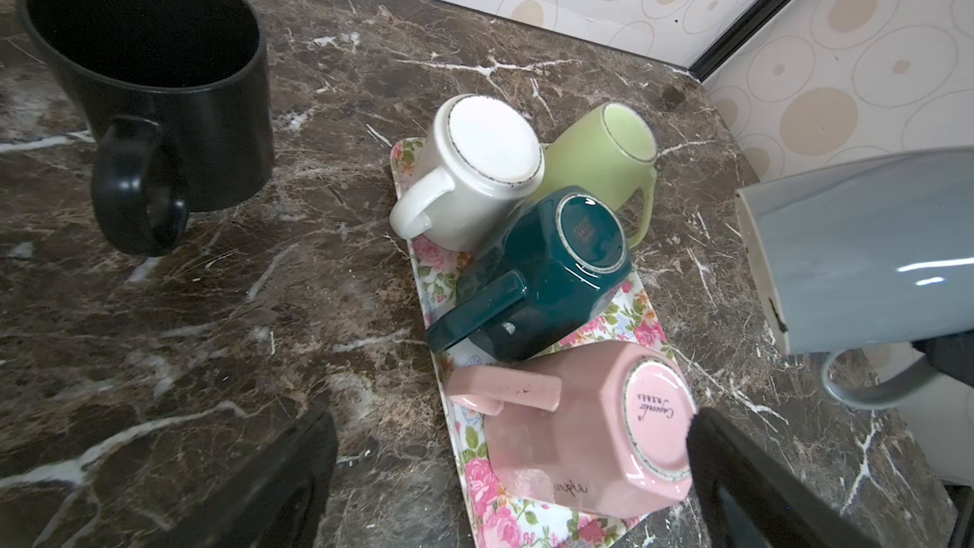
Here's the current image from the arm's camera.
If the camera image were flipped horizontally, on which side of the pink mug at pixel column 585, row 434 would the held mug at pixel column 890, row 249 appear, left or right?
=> left
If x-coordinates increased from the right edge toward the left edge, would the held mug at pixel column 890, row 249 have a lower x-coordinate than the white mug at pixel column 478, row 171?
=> yes
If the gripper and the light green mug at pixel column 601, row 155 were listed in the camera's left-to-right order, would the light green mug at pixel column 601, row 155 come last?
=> yes
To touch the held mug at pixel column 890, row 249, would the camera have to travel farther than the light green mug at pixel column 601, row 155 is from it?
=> no
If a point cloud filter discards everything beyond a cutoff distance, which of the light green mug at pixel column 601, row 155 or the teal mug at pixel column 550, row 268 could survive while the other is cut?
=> the teal mug
